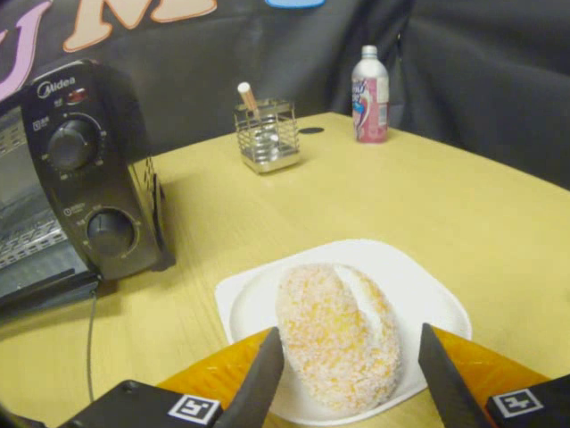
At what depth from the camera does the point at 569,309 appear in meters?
0.12

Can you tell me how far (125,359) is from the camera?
0.15 meters

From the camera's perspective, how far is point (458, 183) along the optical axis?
31.3 cm

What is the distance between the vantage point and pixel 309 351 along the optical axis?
0.12 metres

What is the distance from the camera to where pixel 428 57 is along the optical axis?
690mm

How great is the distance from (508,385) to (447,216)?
227mm

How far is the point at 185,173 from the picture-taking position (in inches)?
18.85

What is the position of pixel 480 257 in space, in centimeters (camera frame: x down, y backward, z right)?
(4.1, -19.6, 15.6)

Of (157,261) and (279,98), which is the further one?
(279,98)

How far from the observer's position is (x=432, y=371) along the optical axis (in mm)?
100

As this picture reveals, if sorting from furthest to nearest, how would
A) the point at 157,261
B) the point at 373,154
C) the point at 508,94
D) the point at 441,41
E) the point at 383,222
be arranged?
the point at 441,41
the point at 508,94
the point at 373,154
the point at 383,222
the point at 157,261

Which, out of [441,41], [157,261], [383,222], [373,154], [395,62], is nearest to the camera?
[157,261]

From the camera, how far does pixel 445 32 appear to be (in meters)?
0.59

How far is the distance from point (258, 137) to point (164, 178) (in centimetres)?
18.5

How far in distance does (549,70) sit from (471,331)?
0.73 m

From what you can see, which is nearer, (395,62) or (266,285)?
(266,285)

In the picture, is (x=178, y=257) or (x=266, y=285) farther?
(x=178, y=257)

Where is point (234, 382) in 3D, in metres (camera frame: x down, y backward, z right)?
(0.071, -0.091, -0.023)

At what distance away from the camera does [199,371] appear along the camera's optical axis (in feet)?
0.33

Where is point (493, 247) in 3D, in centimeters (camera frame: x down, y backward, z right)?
(3.3, -20.3, 17.7)

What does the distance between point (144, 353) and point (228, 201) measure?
0.775 feet

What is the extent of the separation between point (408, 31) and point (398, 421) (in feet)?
3.44

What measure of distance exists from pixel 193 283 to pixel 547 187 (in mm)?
427
